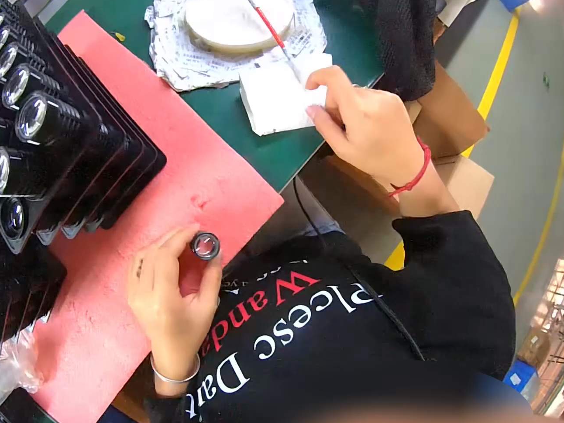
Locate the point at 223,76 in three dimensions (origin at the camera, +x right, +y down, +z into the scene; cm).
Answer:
(-6.1, -14.0, 24.8)

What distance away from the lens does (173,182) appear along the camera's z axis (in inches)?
9.50

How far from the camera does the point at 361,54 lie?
266 mm

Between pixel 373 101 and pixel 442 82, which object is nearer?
pixel 373 101

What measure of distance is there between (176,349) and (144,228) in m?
0.119

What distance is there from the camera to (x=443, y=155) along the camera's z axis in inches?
32.85

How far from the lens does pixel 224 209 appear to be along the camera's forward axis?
0.251 meters

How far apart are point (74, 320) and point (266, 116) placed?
316 mm

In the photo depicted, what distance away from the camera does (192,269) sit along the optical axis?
243mm

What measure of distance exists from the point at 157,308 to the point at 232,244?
9.7 centimetres

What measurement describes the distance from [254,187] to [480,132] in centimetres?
91.8

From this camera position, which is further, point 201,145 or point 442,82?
point 442,82

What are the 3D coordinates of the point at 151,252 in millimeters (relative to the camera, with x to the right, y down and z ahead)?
(-106, 33, 198)

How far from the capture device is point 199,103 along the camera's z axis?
249mm

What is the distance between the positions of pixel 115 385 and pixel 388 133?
1.371ft

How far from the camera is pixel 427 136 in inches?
31.98

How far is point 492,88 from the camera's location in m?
1.224

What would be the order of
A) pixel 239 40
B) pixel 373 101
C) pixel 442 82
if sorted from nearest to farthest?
1. pixel 373 101
2. pixel 239 40
3. pixel 442 82

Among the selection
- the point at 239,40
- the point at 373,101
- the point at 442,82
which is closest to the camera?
the point at 373,101

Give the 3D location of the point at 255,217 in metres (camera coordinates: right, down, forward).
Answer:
(-0.026, 0.005, 0.255)

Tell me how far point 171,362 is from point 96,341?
0.351ft

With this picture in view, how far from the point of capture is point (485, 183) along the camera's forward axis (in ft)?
2.490
